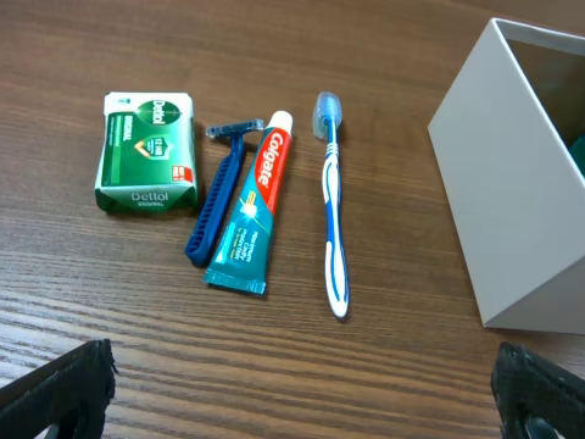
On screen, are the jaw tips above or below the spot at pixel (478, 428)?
Above.
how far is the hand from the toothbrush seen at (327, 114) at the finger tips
24.0 cm.
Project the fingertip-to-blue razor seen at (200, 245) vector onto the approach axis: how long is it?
12.8 cm.
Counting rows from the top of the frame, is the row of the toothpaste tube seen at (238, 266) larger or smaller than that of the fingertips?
Smaller.
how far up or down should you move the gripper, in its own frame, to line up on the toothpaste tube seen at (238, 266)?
Down: 5.1 cm.
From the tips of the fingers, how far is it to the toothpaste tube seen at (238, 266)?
13.7 cm.
